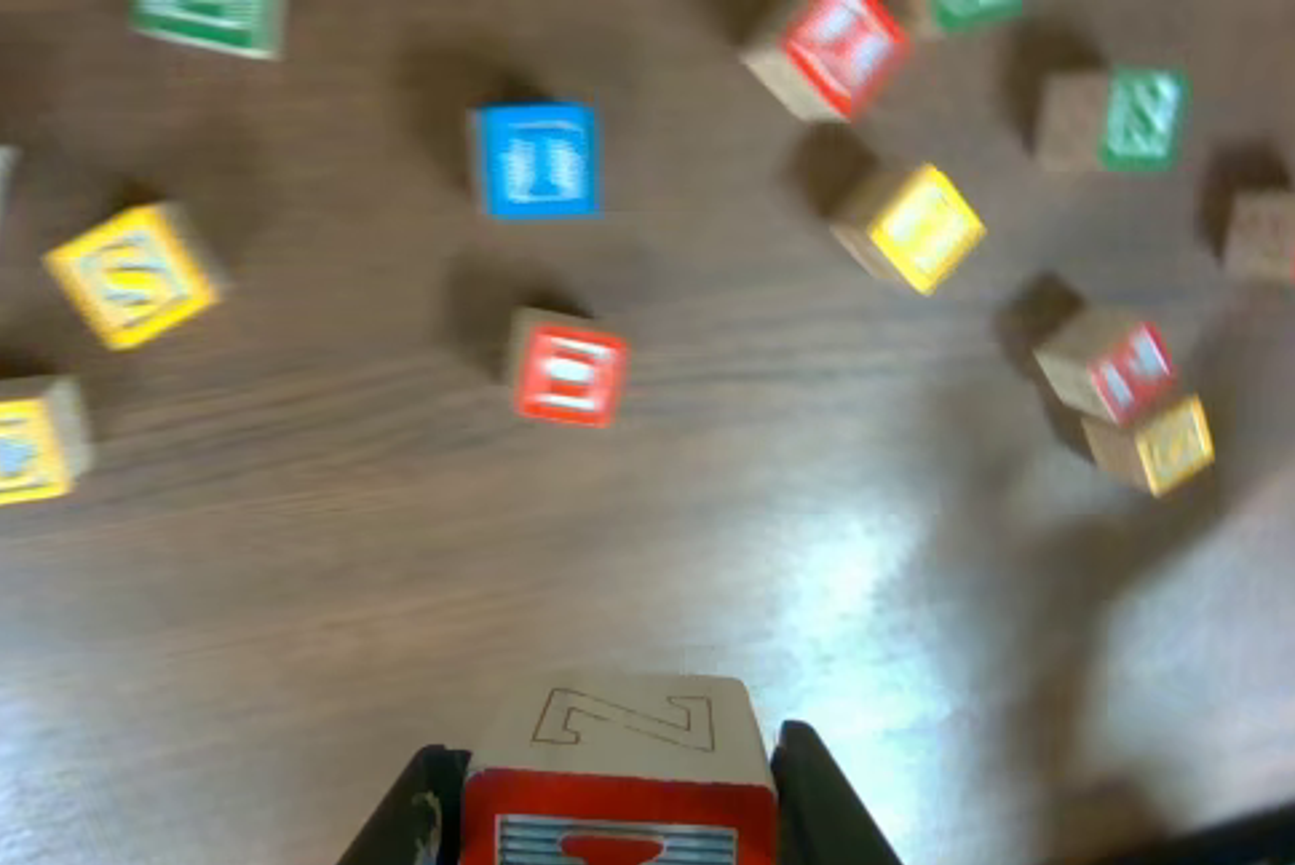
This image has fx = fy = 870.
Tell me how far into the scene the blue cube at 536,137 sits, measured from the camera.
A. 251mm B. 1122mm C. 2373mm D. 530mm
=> A. 251mm
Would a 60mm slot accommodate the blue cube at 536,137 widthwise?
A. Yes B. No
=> A. Yes
